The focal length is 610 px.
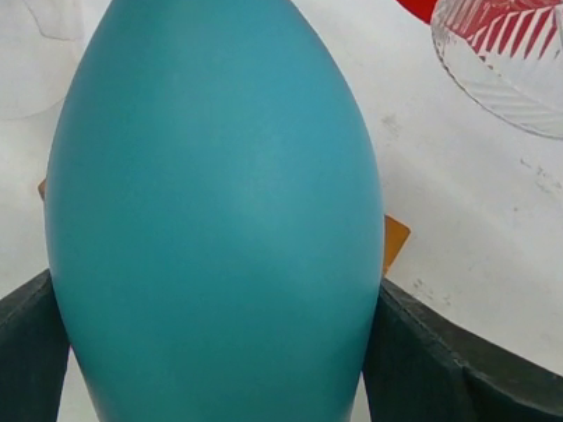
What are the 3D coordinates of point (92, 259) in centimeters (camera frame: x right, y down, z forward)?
(-3.2, 0.8, 9.9)

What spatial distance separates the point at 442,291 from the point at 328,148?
32.9cm

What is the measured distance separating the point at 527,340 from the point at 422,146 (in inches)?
6.05

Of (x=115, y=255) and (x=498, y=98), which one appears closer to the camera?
(x=115, y=255)

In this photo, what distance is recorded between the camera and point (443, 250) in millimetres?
422

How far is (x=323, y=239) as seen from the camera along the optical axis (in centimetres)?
10.0

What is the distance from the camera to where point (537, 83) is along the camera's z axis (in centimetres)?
15.9

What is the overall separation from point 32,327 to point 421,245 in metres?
0.340

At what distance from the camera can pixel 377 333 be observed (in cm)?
13.2

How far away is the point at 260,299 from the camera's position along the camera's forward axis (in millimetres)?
97

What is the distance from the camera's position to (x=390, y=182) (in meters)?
0.442

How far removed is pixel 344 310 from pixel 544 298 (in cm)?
35.1

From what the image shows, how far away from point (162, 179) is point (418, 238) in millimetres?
351

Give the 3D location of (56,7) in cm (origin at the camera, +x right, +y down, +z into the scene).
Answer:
(-8.3, -7.5, 21.7)

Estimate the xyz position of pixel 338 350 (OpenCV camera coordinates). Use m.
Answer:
(0.010, 0.025, 0.111)

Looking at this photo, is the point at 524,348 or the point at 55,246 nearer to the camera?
the point at 55,246

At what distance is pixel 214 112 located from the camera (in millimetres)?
91

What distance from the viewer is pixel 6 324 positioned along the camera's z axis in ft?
0.336

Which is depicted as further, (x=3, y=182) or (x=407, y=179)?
(x=407, y=179)

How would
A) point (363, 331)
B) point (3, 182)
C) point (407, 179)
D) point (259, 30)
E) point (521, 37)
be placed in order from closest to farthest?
point (259, 30)
point (363, 331)
point (521, 37)
point (3, 182)
point (407, 179)

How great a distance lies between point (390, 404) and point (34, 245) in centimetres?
31.1

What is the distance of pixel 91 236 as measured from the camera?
98 millimetres

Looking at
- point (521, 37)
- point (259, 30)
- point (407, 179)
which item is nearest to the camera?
point (259, 30)
